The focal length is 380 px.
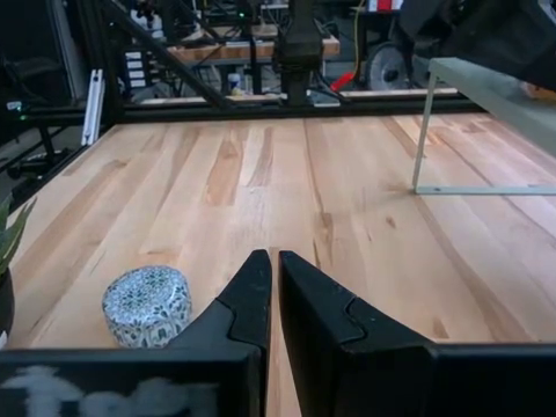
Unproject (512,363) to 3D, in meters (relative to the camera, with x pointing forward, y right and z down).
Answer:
(0.037, 0.022, 0.015)

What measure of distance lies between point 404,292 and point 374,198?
16.0 cm

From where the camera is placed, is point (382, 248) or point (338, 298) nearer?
point (338, 298)

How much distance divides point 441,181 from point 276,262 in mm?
262

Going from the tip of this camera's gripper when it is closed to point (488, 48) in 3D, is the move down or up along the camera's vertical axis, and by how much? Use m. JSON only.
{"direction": "up", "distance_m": 0.115}

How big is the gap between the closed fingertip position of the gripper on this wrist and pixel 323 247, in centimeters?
27.0

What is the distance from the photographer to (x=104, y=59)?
69.0cm

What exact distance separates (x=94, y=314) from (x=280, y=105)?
1.808 feet

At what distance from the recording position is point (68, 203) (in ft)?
1.509

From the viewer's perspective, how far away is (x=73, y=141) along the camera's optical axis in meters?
0.743

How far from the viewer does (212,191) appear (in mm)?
481

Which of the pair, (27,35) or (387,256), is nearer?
(387,256)

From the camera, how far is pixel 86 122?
2.156ft

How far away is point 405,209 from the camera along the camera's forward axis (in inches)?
17.16

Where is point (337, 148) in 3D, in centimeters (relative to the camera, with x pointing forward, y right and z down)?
(59.5, 9.1, -9.3)

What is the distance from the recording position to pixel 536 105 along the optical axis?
0.799 ft

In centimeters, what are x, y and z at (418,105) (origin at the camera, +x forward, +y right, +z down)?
(73.3, 26.4, -19.4)

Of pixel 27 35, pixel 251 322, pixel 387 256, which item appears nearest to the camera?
pixel 251 322

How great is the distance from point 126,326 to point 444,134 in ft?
1.863

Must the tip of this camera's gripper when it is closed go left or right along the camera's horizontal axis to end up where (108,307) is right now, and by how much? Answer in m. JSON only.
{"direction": "left", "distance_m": 0.118}

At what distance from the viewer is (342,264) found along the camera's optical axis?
0.352 m

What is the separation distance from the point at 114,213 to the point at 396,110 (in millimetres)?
550

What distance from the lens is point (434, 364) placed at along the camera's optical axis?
0.129ft

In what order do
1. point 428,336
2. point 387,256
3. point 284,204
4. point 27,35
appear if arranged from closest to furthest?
point 428,336
point 387,256
point 284,204
point 27,35

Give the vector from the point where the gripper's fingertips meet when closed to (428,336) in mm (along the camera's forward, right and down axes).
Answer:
(172, 107, 74)

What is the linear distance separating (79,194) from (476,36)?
18.30 inches
